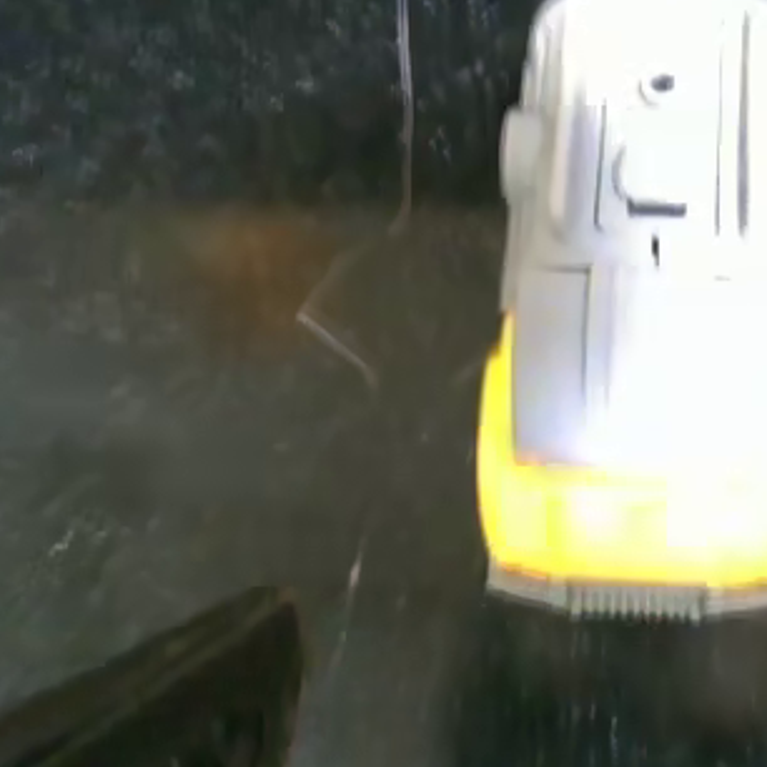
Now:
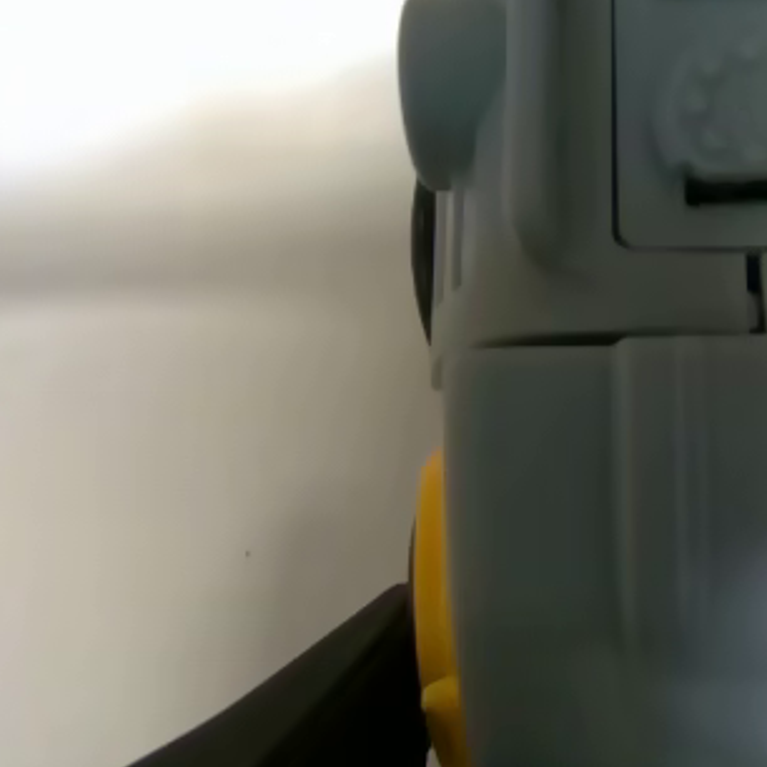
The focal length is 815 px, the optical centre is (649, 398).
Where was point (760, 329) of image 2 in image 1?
moved
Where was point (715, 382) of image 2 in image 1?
moved
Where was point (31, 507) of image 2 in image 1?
out of view
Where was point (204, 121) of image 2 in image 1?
out of view
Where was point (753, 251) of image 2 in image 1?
moved
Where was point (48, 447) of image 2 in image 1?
out of view
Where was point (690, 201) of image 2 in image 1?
moved
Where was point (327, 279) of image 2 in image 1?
out of view
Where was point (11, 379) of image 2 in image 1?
out of view
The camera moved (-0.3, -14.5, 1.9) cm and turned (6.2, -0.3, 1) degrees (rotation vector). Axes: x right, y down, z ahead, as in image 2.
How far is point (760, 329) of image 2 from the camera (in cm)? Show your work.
Same point in image 1: it moved, so can't triangulate
Depth by eye ~ 6.5 cm
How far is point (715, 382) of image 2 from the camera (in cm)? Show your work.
Same point in image 1: it moved, so can't triangulate
Depth by eye ~ 6.3 cm
